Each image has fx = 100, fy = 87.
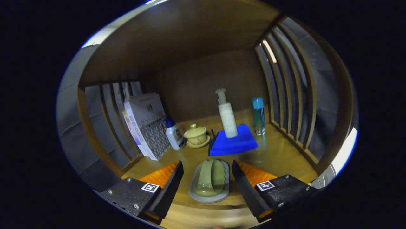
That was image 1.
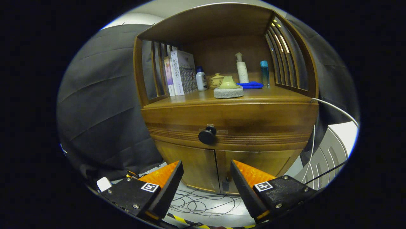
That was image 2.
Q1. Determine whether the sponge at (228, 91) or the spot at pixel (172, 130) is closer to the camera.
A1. sponge at (228, 91)

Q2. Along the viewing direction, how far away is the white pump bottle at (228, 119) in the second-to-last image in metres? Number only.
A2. 0.336

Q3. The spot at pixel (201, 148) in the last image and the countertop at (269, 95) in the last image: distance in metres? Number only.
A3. 0.263

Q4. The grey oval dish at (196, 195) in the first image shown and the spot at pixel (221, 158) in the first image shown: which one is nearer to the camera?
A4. grey oval dish at (196, 195) in the first image shown

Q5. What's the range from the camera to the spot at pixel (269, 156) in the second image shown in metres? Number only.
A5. 0.244

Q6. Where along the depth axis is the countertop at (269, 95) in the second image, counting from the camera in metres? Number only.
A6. 0.219

